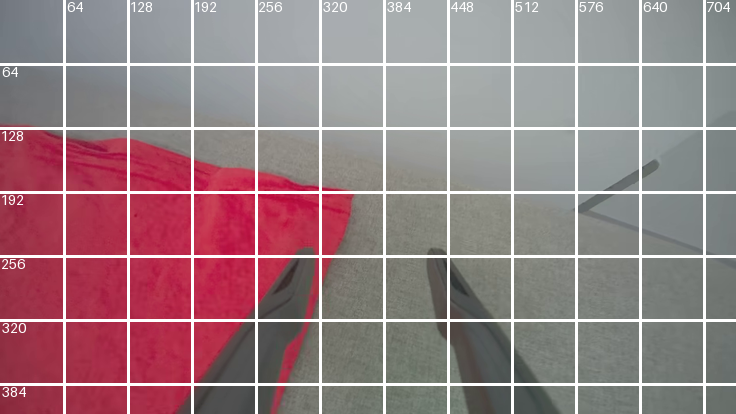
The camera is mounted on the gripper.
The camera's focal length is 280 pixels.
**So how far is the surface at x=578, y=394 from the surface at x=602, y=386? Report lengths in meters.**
0.02

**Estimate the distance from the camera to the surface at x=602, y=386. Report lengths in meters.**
0.17

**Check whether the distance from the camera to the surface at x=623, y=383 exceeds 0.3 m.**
no

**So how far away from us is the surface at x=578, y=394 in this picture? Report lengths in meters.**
0.17

